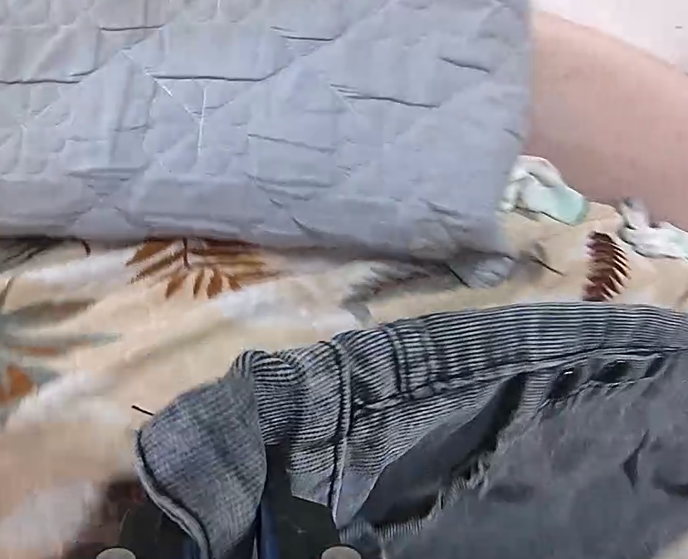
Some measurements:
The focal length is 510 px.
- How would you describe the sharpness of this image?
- The image is somewhat soft, with noticeable blur in places.
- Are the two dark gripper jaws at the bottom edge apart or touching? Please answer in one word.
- Apart
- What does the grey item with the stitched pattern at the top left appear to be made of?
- Quilted fabric
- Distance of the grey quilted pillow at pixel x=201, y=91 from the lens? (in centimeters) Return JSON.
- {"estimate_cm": 35}
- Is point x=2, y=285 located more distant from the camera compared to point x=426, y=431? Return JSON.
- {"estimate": true}
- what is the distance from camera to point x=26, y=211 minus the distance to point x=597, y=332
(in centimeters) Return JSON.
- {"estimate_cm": 12}
